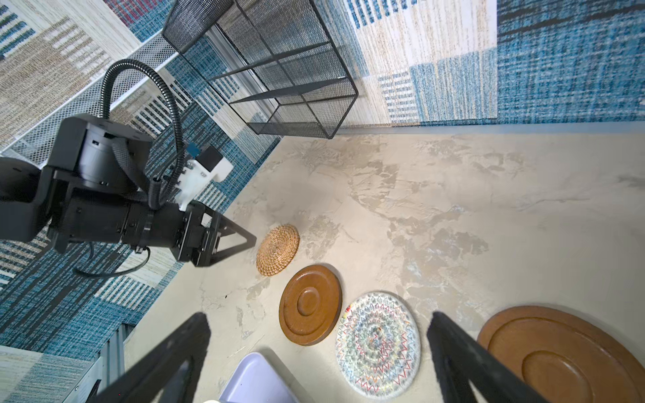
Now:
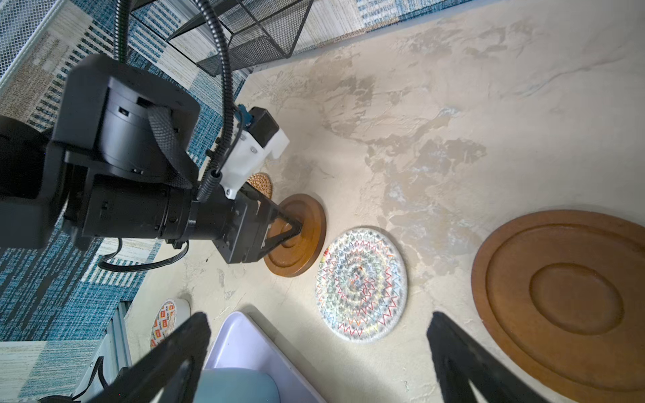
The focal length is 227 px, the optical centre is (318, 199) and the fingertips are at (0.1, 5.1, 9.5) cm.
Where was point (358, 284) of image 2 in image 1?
[377, 344]
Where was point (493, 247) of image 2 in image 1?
[493, 329]
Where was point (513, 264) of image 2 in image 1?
[509, 346]
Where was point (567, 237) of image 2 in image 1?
[550, 330]
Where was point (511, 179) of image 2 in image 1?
[508, 274]
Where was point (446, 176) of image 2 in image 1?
[456, 261]
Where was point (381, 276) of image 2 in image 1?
[398, 339]
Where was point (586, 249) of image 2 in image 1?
[565, 343]
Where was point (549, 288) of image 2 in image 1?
[537, 371]
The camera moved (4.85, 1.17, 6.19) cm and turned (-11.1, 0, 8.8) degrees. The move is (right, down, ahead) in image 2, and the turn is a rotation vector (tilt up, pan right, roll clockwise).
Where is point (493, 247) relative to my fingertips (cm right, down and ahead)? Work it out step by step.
Same point in image 1: (493, 329)
Lens distortion: small
With the camera's turn undone = (493, 329) rotated by (11.1, 0, -8.8) degrees = (493, 251)
Parallax in y = 251 - 247 = 4 px, too small to triangulate
Estimated depth: about 17.8 cm
Right of the camera: about 13.8 cm
Down from the camera: about 3.5 cm
From the fingertips = (right, down, depth) - fingertips = (13.8, 3.5, 17.8) - (0.1, 5.1, 9.5) = (13.7, -1.6, 8.3) cm
If I closed now, would that point be between the fingertips? no
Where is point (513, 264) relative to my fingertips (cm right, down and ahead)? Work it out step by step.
Same point in image 1: (509, 346)
Lens distortion: small
With the camera's turn undone = (509, 346) rotated by (11.1, 0, -8.8) degrees = (508, 263)
Parallax in x = 508 - 513 = -5 px, too small to triangulate
Estimated depth: about 16.9 cm
Right of the camera: about 14.6 cm
Down from the camera: about 4.5 cm
From the fingertips = (right, down, depth) - fingertips = (14.6, 4.5, 16.9) - (0.1, 5.1, 9.5) = (14.5, -0.6, 7.4) cm
If I closed now, would that point be between the fingertips? no
